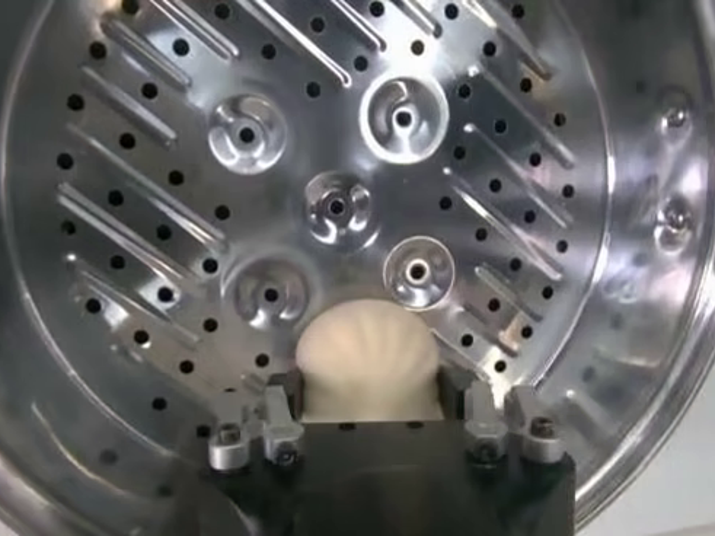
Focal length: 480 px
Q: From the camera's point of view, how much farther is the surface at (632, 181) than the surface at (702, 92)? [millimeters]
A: 50
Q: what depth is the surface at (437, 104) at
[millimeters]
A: 229
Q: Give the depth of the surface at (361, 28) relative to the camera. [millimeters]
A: 218
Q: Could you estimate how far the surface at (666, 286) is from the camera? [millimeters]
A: 211
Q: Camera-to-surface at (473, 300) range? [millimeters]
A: 245
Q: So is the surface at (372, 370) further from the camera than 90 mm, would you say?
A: Yes.
